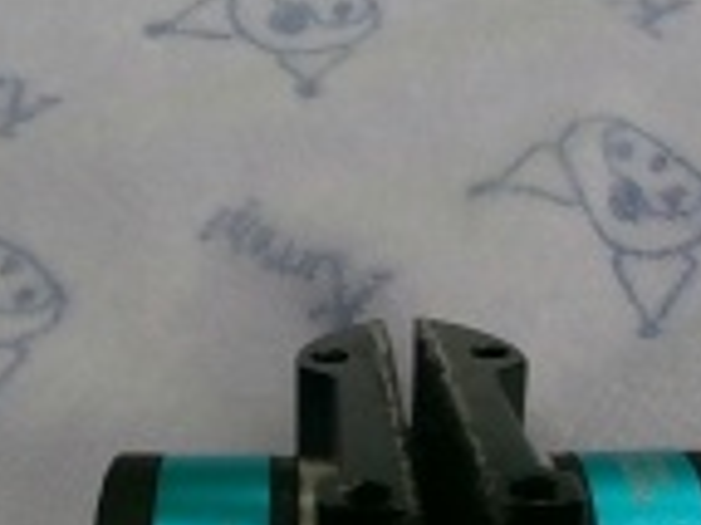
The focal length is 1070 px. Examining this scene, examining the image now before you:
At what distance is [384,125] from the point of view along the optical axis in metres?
0.135

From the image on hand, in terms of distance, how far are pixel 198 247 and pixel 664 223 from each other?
0.053 meters

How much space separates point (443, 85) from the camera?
13.8 centimetres

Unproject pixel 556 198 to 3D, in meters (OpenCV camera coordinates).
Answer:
(0.023, -0.007, 0.122)

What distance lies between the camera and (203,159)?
133 millimetres

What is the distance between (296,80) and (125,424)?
5.6cm

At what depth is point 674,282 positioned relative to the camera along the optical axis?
11.4cm

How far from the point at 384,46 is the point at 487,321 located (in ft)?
0.161

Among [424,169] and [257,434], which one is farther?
[424,169]

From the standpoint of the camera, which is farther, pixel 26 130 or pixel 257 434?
pixel 26 130

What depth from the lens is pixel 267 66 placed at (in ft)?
0.474

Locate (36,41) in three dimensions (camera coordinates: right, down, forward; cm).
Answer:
(-4.4, -3.1, 15.0)

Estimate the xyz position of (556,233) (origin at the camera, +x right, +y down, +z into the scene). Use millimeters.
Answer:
(22, -3, 119)

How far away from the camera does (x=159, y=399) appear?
0.353 feet

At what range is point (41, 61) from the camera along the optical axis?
0.148m

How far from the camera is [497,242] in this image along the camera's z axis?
11.8 cm

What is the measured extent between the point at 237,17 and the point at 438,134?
3.8cm

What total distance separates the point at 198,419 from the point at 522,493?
4.1 centimetres

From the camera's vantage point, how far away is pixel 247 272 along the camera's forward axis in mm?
120

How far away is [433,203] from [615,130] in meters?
0.027

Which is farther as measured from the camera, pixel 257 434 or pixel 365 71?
pixel 365 71
